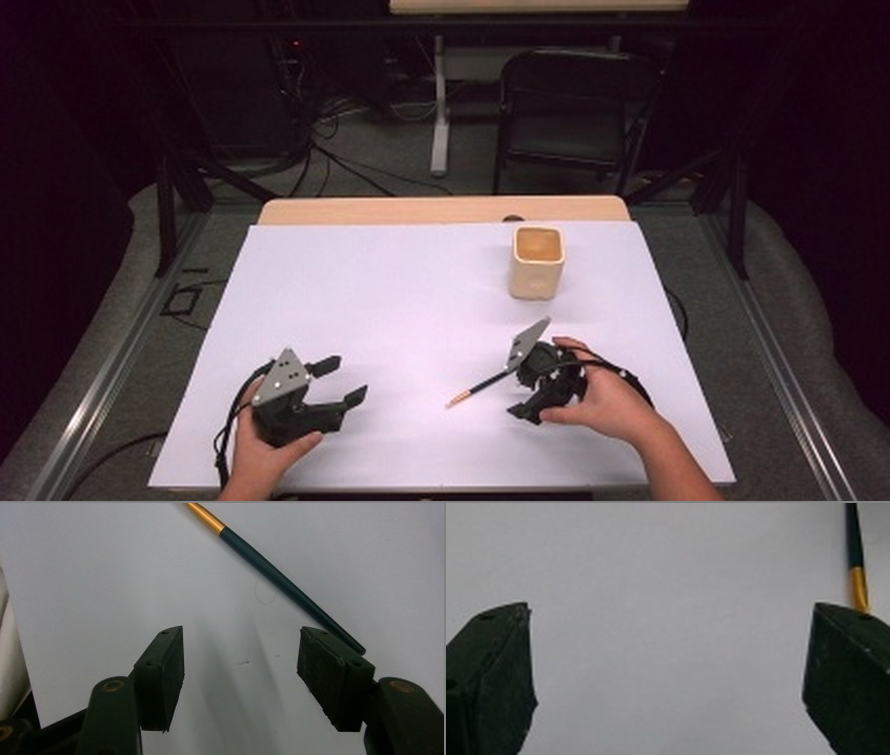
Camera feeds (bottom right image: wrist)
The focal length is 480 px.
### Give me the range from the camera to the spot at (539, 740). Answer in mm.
About 178 mm.

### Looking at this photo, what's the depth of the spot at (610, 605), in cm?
About 23.1 cm.

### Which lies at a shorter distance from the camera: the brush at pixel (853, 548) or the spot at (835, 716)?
The spot at (835, 716).

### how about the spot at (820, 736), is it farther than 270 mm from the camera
No.

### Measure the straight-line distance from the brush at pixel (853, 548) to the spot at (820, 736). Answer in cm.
About 12.0 cm.

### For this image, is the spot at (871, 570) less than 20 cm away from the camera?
No.

